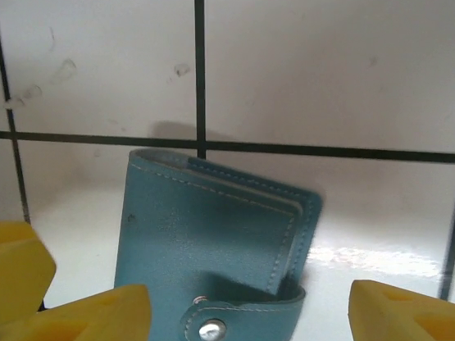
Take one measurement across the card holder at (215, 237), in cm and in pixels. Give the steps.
Real size ≈ 7.6 cm
Opposite edges: (118, 256), (298, 284)
Size in pixels = sqrt((298 - 118)^2 + (284 - 256)^2) = 182 px
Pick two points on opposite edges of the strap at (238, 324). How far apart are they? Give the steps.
Real size ≈ 4.6 cm
Opposite edges: (181, 333), (298, 316)
Size in pixels = sqrt((298 - 181)^2 + (333 - 316)^2) = 118 px
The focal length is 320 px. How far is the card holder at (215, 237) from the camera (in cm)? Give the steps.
Depth = focal length * real size / size in pixels = 320 * 7.6 / 182 = 13.4 cm
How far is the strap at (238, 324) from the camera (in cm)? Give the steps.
Depth = focal length * real size / size in pixels = 320 * 4.6 / 118 = 12.5 cm
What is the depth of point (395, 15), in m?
0.107
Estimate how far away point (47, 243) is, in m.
0.172
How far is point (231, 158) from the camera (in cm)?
13.4
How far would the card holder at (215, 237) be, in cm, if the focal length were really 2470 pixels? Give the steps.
Depth = focal length * real size / size in pixels = 2470 * 7.6 / 182 = 103.1 cm
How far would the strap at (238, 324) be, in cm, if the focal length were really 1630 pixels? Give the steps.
Depth = focal length * real size / size in pixels = 1630 * 4.6 / 118 = 63.5 cm
